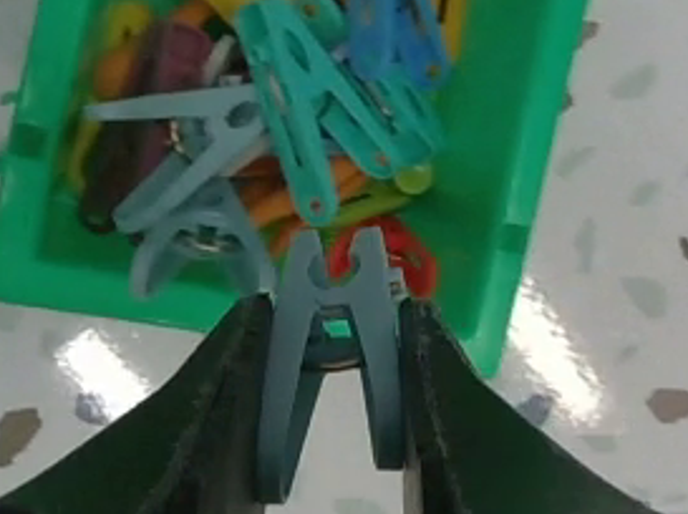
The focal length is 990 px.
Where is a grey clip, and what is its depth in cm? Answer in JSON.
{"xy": [210, 228], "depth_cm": 22.6}
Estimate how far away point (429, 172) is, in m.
0.277
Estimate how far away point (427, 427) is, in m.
0.096
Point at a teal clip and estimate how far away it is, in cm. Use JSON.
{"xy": [321, 311], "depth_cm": 14.1}
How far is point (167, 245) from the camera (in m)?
0.219
